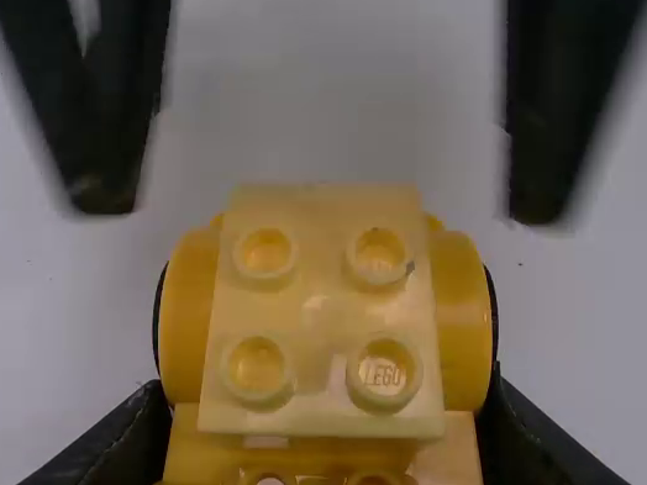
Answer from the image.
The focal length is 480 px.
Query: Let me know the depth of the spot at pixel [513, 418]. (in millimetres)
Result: 76 mm
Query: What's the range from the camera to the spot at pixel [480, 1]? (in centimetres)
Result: 17.1 cm
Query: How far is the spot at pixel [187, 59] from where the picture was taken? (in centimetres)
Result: 15.2 cm
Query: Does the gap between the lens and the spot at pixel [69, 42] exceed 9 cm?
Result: nope
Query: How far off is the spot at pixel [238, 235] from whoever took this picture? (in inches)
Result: 2.9 in
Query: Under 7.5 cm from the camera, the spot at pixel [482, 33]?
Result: nope
